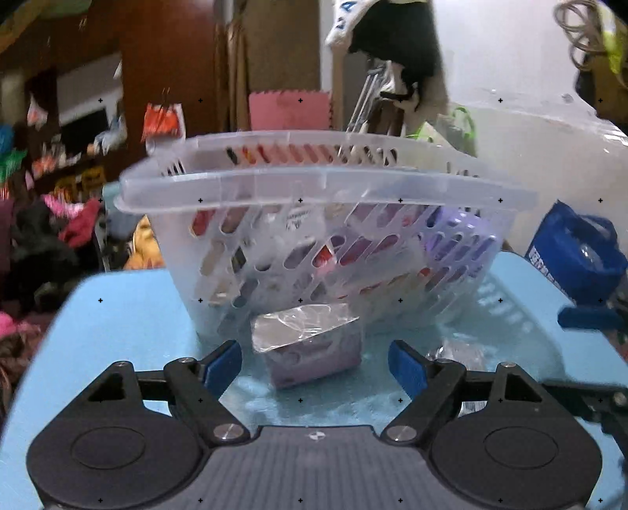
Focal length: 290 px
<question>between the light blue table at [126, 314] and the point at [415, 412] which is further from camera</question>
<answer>light blue table at [126, 314]</answer>
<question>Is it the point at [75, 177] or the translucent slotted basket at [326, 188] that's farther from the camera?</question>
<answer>point at [75, 177]</answer>
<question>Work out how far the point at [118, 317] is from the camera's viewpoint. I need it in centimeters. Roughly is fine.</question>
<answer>22</answer>
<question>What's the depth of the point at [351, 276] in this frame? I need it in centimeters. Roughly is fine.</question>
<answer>18</answer>
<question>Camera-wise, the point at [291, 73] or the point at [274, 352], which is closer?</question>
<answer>point at [274, 352]</answer>
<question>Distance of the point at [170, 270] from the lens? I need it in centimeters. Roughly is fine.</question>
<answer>16</answer>
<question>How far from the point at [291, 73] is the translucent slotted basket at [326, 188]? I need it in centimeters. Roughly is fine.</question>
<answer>268</answer>
